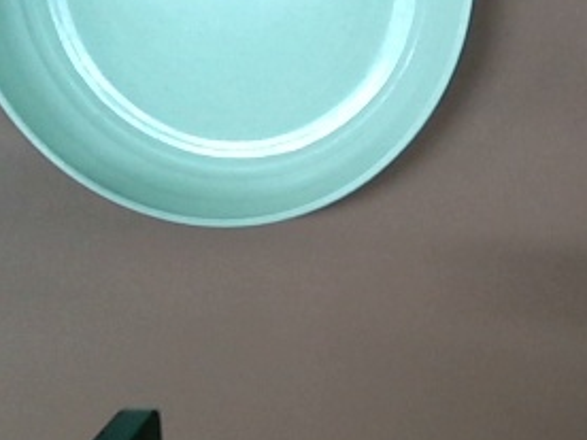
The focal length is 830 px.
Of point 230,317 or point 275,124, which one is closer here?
point 275,124

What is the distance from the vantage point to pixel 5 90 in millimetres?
343

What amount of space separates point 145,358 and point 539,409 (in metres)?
0.18

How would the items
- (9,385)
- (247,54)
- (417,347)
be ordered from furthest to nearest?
(9,385), (417,347), (247,54)

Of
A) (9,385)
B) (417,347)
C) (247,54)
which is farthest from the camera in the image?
(9,385)

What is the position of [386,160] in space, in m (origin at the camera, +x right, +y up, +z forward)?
(0.035, 0.023, 0.312)

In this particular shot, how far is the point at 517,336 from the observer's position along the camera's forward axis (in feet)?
1.15

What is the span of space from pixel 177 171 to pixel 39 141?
5.3cm

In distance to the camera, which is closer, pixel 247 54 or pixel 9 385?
pixel 247 54

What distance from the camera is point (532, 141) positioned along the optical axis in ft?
1.06

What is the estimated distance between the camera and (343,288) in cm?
36.1

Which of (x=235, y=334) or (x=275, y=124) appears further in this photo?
(x=235, y=334)

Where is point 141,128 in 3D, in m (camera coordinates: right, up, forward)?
(-0.061, 0.038, 0.353)

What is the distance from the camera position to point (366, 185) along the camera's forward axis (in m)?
0.35

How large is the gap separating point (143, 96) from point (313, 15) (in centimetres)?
7.9

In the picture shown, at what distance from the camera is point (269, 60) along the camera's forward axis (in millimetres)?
334

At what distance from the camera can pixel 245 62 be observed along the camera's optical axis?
0.34m

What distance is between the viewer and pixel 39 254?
0.39 m

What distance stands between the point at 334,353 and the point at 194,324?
2.50 inches

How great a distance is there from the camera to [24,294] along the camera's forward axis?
1.303 feet

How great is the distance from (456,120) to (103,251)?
0.17 meters

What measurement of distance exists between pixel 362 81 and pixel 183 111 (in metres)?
0.08

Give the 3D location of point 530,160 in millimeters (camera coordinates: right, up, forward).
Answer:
(96, 24, 326)
